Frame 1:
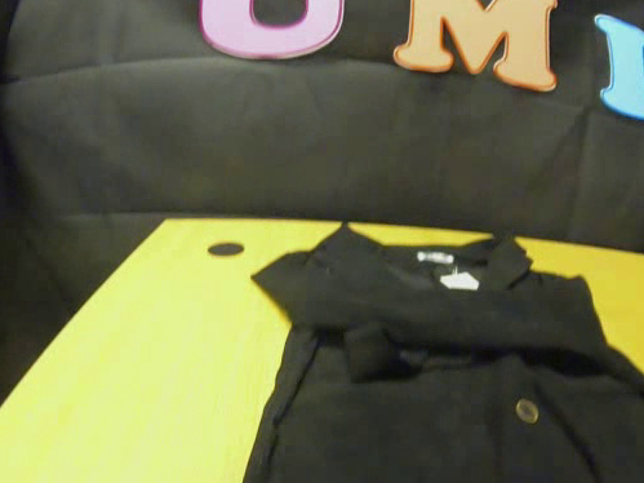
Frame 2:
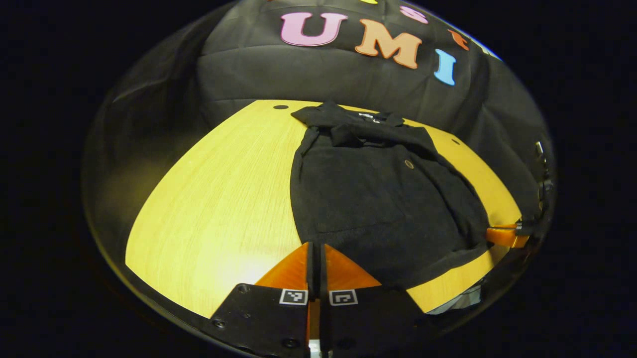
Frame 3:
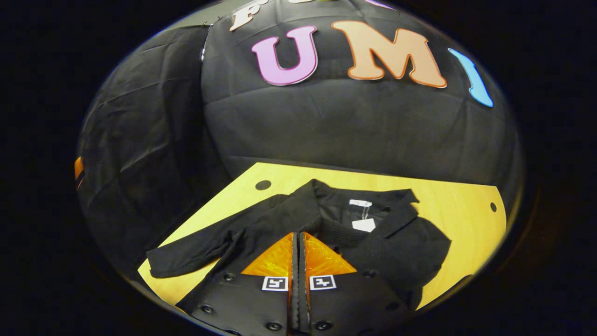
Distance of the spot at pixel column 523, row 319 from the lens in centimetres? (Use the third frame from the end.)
33.0 cm

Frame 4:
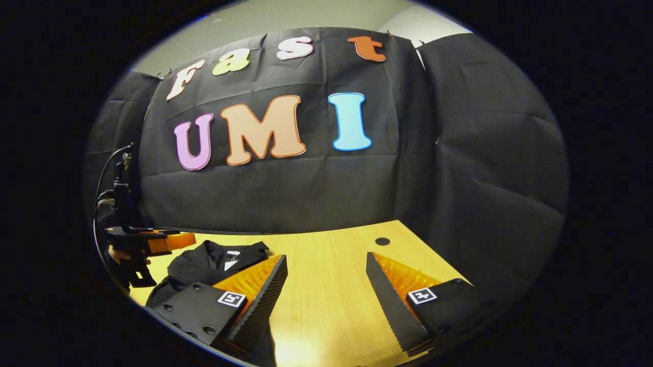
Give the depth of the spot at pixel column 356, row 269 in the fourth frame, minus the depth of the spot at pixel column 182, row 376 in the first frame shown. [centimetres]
14.0 cm

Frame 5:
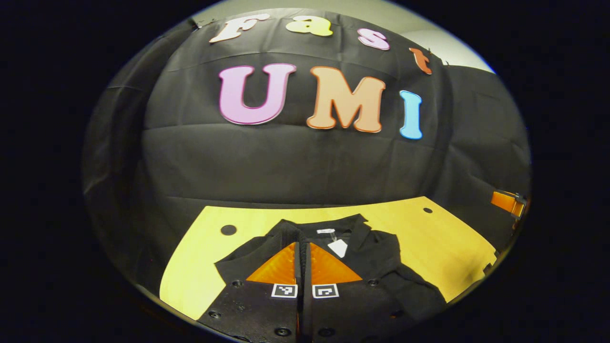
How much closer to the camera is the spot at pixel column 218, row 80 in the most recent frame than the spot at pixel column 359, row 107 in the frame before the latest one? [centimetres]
18.7 cm

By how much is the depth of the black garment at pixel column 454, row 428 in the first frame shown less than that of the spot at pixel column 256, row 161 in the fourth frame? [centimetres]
41.9 cm

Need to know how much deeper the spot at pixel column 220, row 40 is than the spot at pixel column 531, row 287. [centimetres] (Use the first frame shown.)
22.7 cm

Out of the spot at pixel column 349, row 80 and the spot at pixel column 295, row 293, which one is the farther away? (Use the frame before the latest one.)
The spot at pixel column 349, row 80

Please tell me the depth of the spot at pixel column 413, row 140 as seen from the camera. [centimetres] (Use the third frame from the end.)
38.3 cm

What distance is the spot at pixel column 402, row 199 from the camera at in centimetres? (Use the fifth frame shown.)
67.1 cm

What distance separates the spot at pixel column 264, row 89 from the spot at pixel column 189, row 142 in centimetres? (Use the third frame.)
54.7 cm

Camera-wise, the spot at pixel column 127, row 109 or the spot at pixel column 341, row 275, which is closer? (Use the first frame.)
The spot at pixel column 341, row 275

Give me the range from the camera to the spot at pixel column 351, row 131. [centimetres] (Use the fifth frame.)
54.8 cm

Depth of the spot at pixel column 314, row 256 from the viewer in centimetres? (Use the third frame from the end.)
9.8 cm

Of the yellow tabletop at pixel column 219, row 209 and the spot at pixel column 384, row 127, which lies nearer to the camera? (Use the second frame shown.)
The yellow tabletop at pixel column 219, row 209

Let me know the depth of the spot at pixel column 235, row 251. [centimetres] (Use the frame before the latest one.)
54.0 cm

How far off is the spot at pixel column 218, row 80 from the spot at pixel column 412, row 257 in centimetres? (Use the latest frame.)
97.0 cm

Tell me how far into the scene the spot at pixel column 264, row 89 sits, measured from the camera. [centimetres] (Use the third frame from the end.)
51.6 cm

